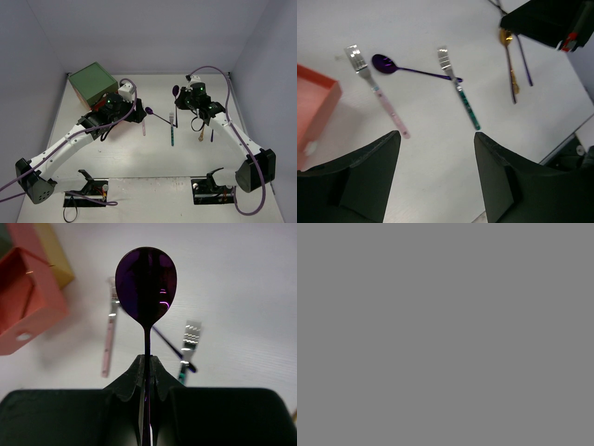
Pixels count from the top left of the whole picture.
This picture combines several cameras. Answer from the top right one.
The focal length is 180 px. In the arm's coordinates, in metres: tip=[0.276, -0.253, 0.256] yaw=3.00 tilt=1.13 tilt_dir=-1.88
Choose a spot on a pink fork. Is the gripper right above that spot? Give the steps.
Pink fork: at (385, 99)
Where the gripper would land: (401, 146)
Gap right in the image ~ -0.037 m
Gap up in the image ~ 0.091 m
Image right, in the arm's axes = (cos(yaw), sin(yaw)) = (cos(3.00), sin(3.00)) = (-0.990, 0.141)
Image up, in the arm's axes = (-sin(yaw), cos(yaw)) = (-0.141, -0.990)
Move = gap right * image right + gap up * image up = -0.037 * (-0.990, 0.141) + 0.091 * (-0.141, -0.990) = (0.024, -0.095) m
Goal = tip + move = (0.276, -0.253) + (0.024, -0.095) = (0.300, -0.348) m
Length of the move = sqrt(0.024**2 + (-0.095)**2) = 0.098 m
Lined up (within 0.02 m)? 0.098 >= 0.02, so no
